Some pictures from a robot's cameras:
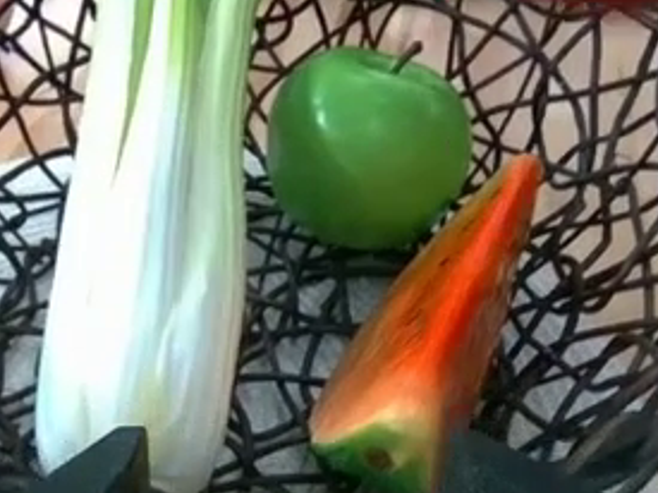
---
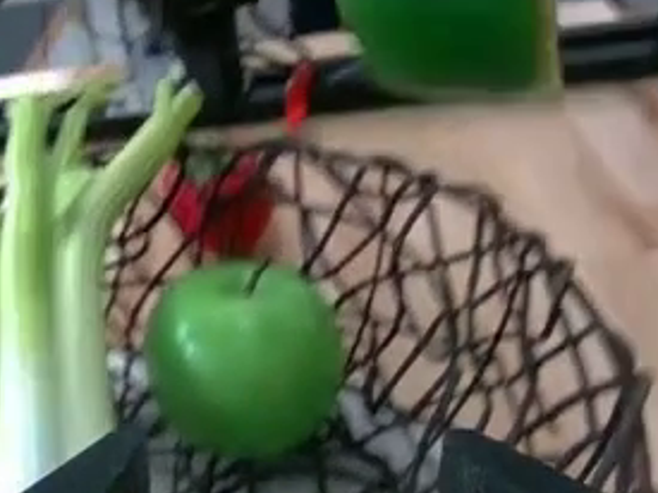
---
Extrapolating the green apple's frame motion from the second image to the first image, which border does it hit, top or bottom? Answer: top
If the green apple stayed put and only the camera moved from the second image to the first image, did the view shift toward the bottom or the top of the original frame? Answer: the bottom
